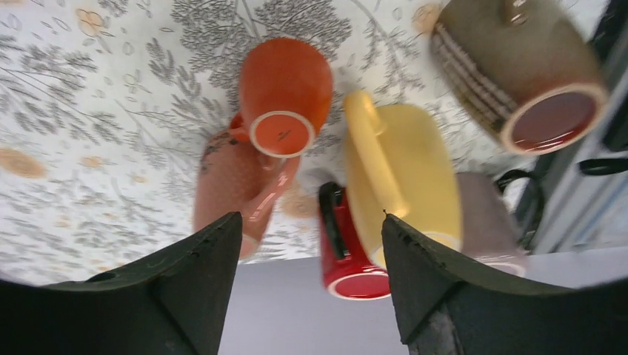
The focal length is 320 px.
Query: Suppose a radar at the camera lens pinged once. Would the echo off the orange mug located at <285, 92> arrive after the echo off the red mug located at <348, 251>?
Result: No
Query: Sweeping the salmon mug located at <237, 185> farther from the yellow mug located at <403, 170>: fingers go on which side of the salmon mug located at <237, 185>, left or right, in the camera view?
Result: Right
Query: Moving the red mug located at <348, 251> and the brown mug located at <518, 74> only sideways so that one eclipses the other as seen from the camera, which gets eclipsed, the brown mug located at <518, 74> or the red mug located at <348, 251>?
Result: The red mug
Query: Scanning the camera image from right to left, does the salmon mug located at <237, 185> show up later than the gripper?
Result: Yes
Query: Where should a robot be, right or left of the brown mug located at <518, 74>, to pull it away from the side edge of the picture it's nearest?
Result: Left
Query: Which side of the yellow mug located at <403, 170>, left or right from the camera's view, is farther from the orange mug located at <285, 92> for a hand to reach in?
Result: Right
